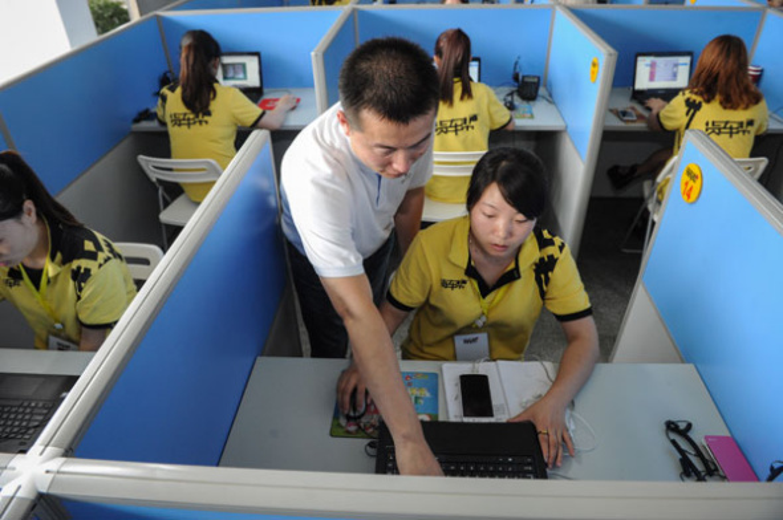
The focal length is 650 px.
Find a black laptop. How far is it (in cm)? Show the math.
Pixel: (475, 450)
Opposite edges: (378, 446), (542, 453)
Apparent span = sqrt((542 - 378)^2 + (453 - 446)^2) = 164 px
Real span: about 35.2 cm
Depth = focal length * real span / apparent span = 650 * 35.2 / 164 = 139.5 cm
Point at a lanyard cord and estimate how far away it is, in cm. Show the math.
Pixel: (43, 285)
Opposite edges: (47, 223), (55, 328)
Apparent span = sqrt((55 - 47)^2 + (328 - 223)^2) = 105 px
Real span: about 28.8 cm
Depth = focal length * real span / apparent span = 650 * 28.8 / 105 = 178.3 cm
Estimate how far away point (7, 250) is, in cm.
166.3
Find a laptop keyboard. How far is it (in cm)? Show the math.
Pixel: (478, 466)
Opposite edges: (386, 463), (535, 468)
Apparent span = sqrt((535 - 386)^2 + (468 - 463)^2) = 149 px
Real span: about 31.5 cm
Depth = focal length * real span / apparent span = 650 * 31.5 / 149 = 137.4 cm
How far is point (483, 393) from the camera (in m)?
1.58
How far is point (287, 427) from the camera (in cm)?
153.1
